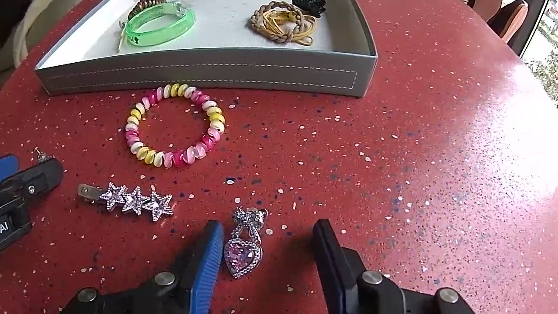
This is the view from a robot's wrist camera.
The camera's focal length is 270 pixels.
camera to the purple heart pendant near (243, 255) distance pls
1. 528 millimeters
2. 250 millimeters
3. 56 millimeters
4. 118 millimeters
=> 4
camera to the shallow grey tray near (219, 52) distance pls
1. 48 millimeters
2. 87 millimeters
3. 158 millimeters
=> 3
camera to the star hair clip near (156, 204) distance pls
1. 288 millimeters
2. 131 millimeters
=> 2
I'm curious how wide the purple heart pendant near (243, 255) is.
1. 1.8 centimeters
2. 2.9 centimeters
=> 1
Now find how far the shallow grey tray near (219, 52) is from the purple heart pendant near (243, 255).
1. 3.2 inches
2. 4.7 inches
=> 2
